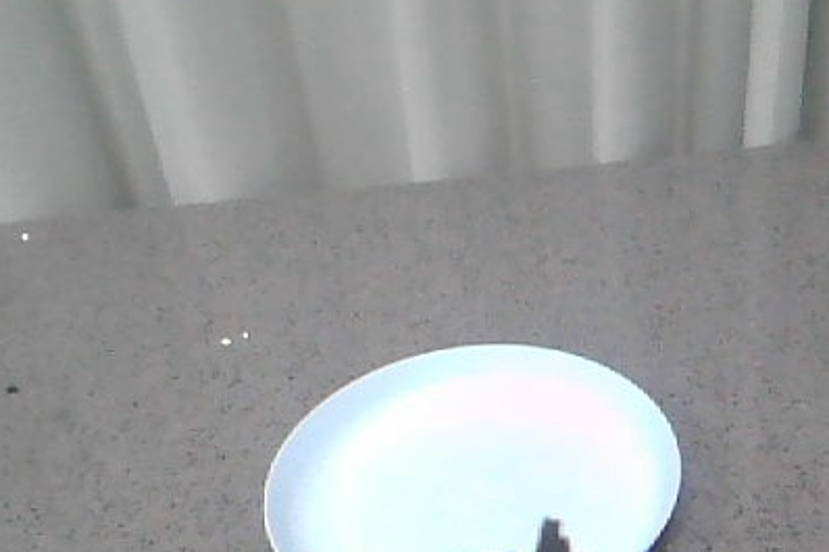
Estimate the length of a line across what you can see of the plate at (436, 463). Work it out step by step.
True size ≈ 18.3 cm
Edges: (269, 534), (672, 428)
Apparent size = sqrt((672 - 269)^2 + (534 - 428)^2) = 417 px
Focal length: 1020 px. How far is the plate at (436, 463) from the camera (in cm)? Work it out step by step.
Distance = focal length * true size / apparent size = 1020 * 18.3 / 417 = 44.8 cm
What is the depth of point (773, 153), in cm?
71.5
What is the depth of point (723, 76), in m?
0.711
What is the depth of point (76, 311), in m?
0.620
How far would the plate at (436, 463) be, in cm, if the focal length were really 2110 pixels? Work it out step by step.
Distance = focal length * true size / apparent size = 2110 * 18.3 / 417 = 92.6 cm
